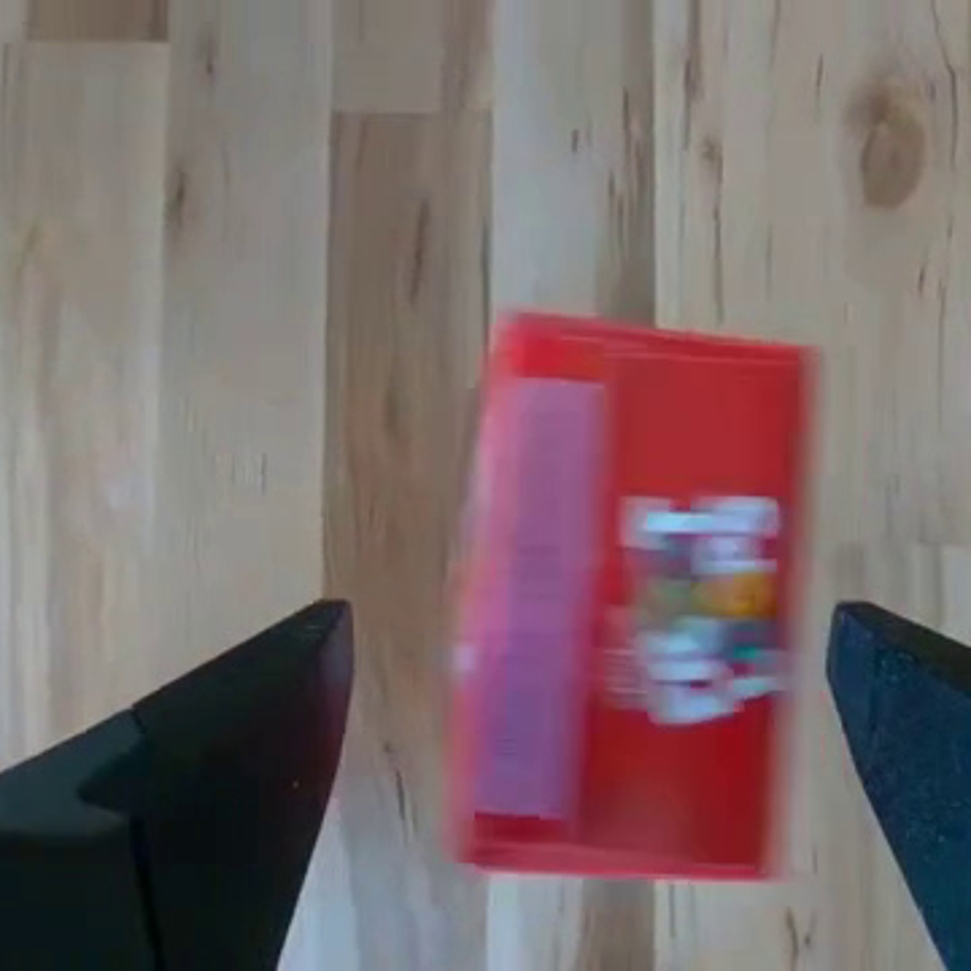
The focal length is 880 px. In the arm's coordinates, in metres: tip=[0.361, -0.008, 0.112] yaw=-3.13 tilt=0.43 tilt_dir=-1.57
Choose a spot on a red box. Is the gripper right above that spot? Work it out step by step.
Red box: at (632, 594)
Where the gripper would land: (604, 644)
Offset right in the picture ≈ 0.004 m
Offset up in the picture ≈ 0.006 m
Picture right, in the arm's axes = (cos(yaw), sin(yaw)) = (cos(-3.13), sin(-3.13)) = (-1.000, -0.012)
Picture up, in the arm's axes = (-sin(yaw), cos(yaw)) = (0.012, -1.000)
Move = offset right × picture right + offset up × picture up = 0.004 × (-1.000, -0.012) + 0.006 × (0.012, -1.000) = (-0.004, -0.006) m
Goal = tip + move = (0.361, -0.008) + (-0.004, -0.006) = (0.357, -0.014) m
Length of the move = √((-0.004)² + (-0.006)²) = 0.007 m
Lined up (within 0.02 m)? 0.007 < 0.02, so yes
